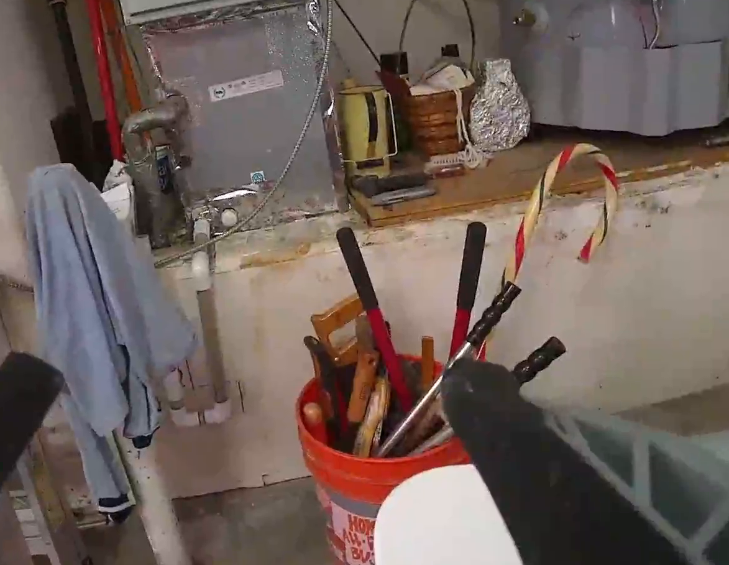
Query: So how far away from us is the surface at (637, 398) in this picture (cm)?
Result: 153 centimetres from the camera.
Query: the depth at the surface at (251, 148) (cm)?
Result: 124 centimetres, roughly.
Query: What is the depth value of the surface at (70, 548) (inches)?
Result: The surface at (70, 548) sits about 44 inches away.
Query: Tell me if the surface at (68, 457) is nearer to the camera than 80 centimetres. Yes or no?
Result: no
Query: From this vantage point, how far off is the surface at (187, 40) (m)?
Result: Roughly 1.12 metres.
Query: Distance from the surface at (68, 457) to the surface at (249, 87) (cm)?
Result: Somewhere around 87 centimetres.
